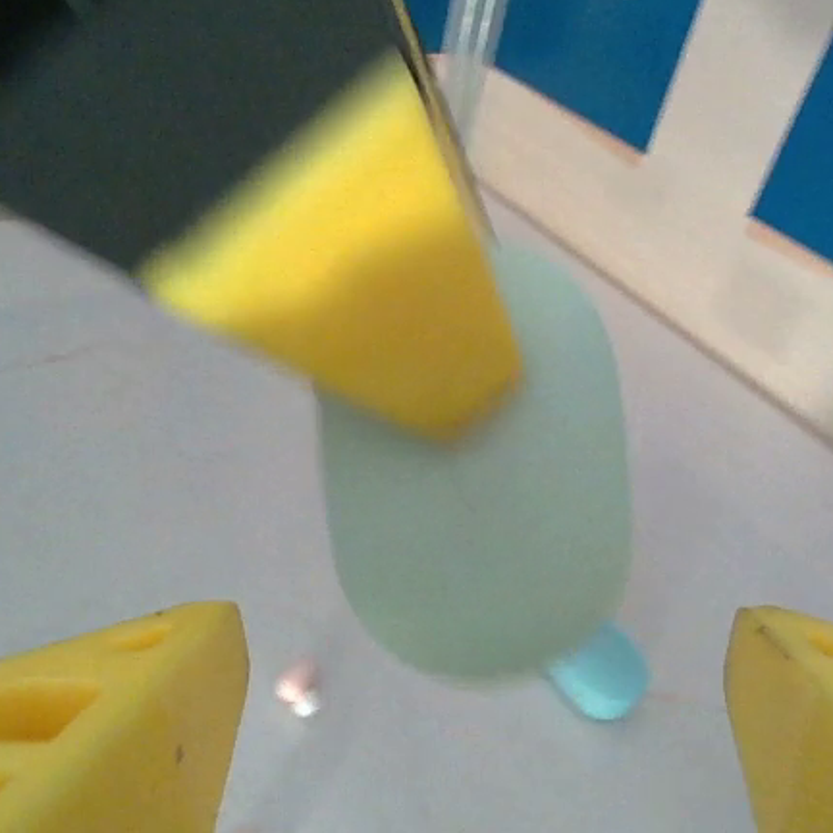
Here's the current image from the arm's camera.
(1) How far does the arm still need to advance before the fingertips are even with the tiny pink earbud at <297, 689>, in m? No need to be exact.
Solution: 0.18 meters or so.
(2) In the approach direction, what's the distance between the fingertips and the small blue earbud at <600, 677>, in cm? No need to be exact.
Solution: 20 centimeters.
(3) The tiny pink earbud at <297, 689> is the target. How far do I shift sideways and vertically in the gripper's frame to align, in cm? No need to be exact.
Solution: Move 9 centimeters to the left and 22 centimeters down.
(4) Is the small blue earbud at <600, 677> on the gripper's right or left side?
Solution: I'd say right.
